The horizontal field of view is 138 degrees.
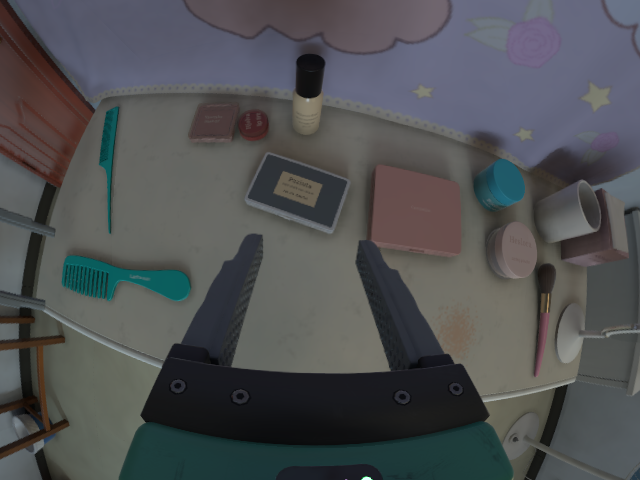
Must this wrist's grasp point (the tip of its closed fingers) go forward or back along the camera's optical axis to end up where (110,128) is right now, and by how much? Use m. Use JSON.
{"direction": "forward", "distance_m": 0.118}

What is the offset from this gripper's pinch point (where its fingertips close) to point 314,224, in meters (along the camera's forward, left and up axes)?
(0.105, 0.000, 0.022)

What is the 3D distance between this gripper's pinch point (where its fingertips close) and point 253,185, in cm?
14.1

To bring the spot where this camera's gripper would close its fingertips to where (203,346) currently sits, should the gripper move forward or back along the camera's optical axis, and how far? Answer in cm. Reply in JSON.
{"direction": "back", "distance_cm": 9.5}

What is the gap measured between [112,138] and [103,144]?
1.8 cm

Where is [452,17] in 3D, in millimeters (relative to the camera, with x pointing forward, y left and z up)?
(157, -119, 200)

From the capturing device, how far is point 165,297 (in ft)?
0.836

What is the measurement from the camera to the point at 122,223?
0.265 metres

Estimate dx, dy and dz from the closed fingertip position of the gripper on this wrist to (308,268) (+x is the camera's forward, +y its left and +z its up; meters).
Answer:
(0.108, 0.006, -0.024)

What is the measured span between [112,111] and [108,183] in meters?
0.137

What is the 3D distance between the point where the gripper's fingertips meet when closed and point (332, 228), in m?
0.109

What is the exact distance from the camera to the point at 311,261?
10.94 inches

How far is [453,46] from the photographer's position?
18.9 cm

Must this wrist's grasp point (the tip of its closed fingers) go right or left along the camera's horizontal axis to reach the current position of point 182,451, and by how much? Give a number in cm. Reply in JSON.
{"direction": "left", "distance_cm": 2.0}

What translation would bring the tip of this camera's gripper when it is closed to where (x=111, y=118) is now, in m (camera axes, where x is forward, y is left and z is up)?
(0.122, 0.317, 0.194)

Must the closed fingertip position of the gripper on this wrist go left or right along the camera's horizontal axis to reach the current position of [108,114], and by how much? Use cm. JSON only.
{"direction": "left", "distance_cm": 32.9}

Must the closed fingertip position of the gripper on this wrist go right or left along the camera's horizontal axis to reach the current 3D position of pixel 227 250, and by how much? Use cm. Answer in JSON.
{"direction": "left", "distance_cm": 9.3}

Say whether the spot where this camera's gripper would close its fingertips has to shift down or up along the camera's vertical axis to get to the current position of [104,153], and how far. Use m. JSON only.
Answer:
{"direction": "up", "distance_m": 0.130}

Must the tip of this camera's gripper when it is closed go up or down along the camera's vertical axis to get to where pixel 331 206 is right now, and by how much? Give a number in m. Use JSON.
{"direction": "up", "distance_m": 0.041}
